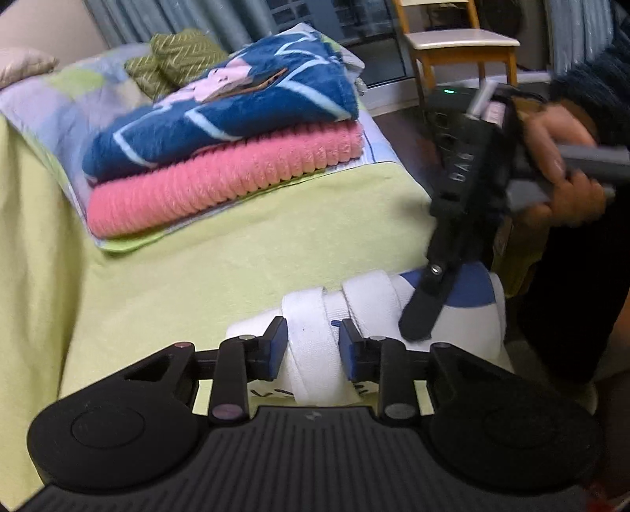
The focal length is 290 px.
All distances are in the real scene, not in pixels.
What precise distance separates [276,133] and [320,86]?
0.090 meters

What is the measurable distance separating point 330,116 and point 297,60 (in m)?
0.128

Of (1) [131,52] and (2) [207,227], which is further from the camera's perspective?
(1) [131,52]

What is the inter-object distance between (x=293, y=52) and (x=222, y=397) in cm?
50.3

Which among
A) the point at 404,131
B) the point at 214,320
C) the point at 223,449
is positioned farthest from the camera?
the point at 404,131

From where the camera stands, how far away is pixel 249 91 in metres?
0.358

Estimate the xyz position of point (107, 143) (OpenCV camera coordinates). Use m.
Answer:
(-0.367, -0.208, 0.382)

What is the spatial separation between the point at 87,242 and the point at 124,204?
0.138 metres

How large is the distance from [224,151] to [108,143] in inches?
9.13

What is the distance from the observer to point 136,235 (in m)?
0.468

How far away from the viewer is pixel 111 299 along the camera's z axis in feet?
1.268

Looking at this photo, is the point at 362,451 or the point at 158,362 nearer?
the point at 362,451

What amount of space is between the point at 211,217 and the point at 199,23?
43.10 inches

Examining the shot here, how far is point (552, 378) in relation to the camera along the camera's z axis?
370 mm

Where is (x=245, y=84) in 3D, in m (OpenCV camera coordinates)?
(-0.119, -0.291, 0.402)

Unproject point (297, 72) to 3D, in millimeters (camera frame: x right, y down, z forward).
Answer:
(-30, -264, 345)

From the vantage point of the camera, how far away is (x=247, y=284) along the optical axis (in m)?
0.307

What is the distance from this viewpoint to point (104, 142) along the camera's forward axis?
38.3cm

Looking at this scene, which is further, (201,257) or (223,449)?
(201,257)

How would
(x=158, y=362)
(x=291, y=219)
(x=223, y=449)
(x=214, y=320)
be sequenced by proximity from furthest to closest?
(x=291, y=219)
(x=214, y=320)
(x=158, y=362)
(x=223, y=449)

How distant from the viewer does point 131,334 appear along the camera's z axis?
0.316 meters

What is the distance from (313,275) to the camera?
0.286m

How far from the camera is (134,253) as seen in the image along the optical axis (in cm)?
46.7
